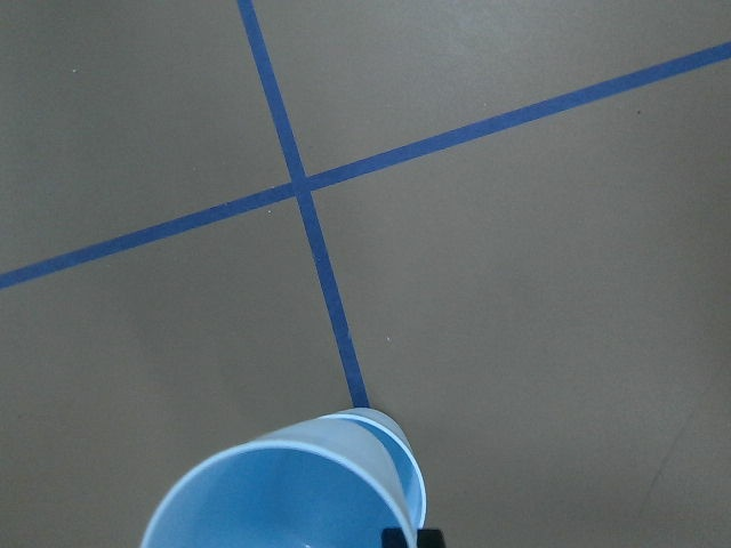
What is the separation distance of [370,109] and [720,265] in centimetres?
23.6

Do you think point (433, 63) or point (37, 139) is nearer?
point (433, 63)

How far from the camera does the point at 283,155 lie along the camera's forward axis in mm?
349

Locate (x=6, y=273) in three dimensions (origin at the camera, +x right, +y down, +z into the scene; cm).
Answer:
(-24.9, 0.1, 36.4)

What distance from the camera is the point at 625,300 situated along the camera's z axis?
0.319 m

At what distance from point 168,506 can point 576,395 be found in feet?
0.781

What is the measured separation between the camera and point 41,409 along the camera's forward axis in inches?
13.89

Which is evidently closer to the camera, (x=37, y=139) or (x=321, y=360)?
(x=321, y=360)

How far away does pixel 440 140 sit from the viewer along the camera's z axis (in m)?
0.339

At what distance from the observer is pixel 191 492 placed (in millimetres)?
192

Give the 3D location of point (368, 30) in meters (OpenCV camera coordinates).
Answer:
(0.002, -0.161, 0.350)

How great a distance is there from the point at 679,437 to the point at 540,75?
9.30 inches

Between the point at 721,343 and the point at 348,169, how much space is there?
250mm

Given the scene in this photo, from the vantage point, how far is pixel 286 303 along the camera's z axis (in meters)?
0.341

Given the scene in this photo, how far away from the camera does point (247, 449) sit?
186 millimetres

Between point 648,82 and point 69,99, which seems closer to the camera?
point 648,82

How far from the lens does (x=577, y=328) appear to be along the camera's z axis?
321 millimetres

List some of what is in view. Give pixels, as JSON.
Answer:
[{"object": "held cup", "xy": [274, 497]}]
